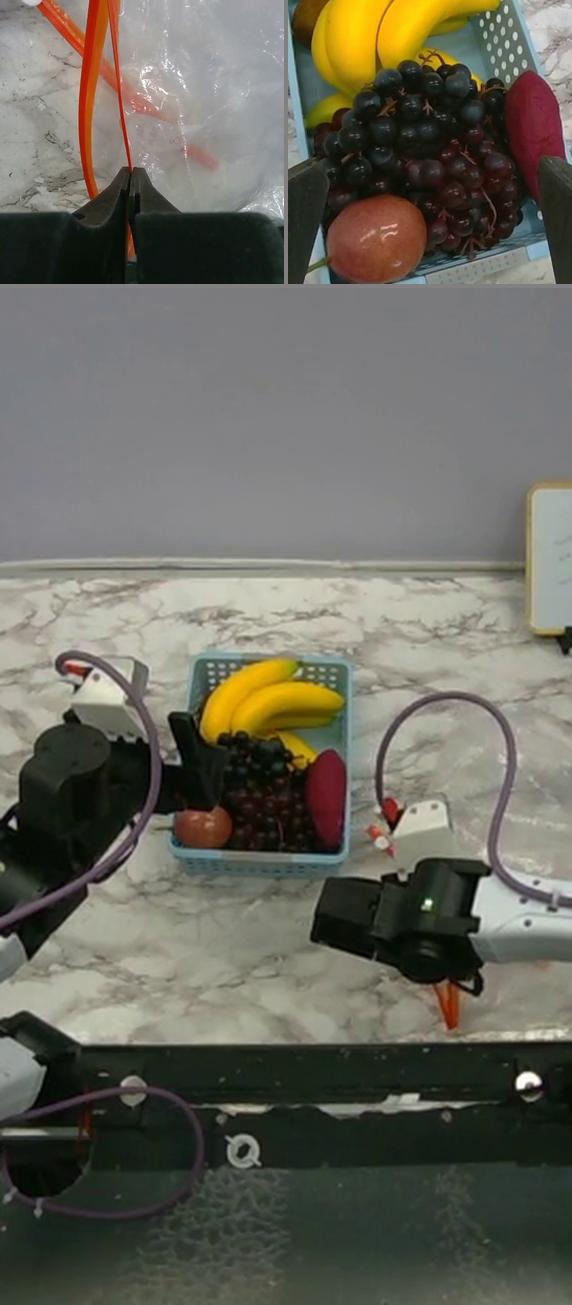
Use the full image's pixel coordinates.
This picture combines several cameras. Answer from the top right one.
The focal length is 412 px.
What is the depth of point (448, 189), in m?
0.28
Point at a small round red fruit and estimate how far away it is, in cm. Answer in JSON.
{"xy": [376, 238], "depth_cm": 24.8}
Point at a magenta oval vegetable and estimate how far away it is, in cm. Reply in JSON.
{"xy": [531, 119], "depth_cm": 31.6}
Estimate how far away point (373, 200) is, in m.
0.26
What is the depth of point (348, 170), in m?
0.26
